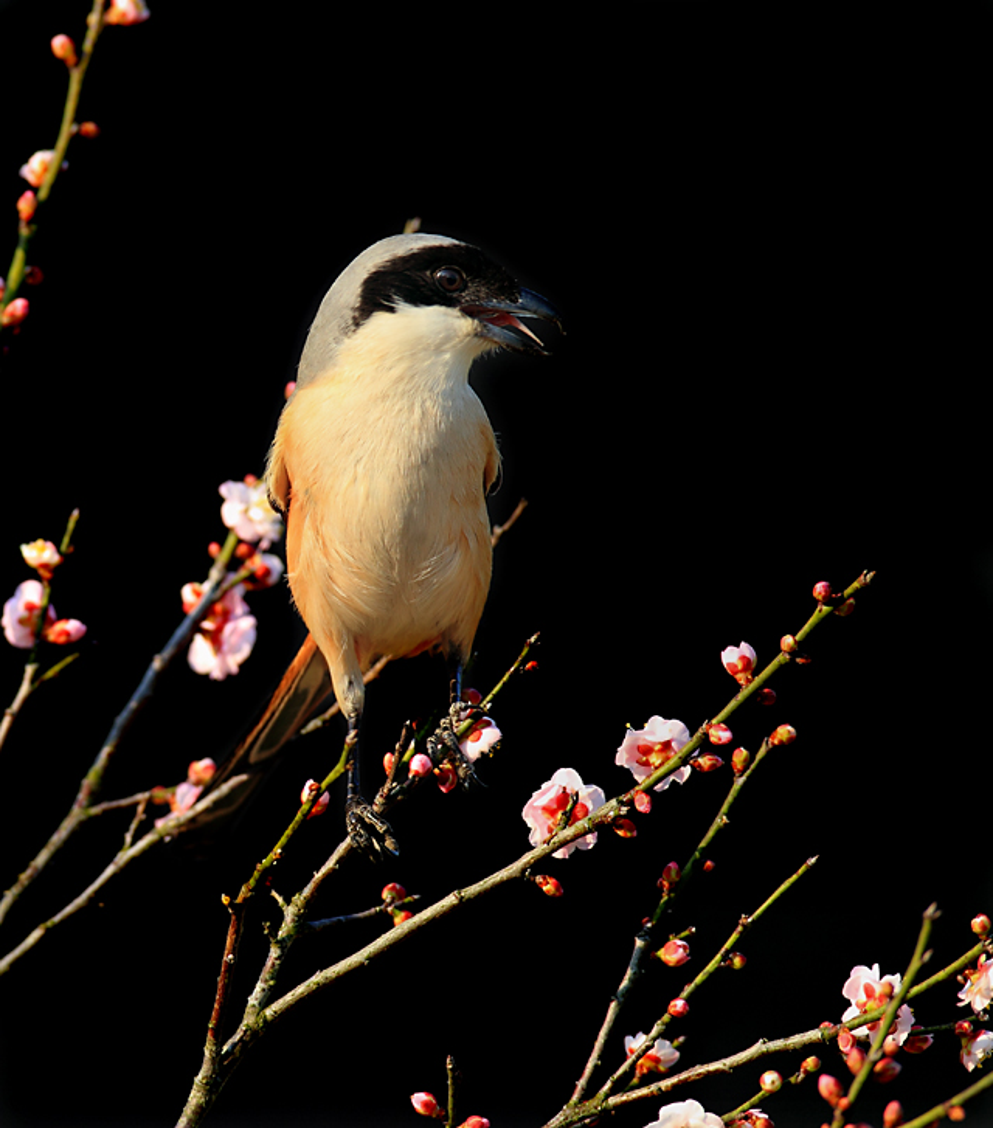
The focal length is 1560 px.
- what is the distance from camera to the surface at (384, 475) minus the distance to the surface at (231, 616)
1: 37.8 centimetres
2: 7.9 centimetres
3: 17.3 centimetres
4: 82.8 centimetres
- 2
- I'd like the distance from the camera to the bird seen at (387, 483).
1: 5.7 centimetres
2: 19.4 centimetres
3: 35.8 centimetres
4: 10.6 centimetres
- 3
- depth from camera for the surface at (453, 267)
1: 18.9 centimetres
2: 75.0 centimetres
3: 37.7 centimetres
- 3
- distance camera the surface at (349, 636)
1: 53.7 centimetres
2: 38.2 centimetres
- 2
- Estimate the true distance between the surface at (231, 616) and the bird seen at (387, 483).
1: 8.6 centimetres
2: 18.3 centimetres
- 1
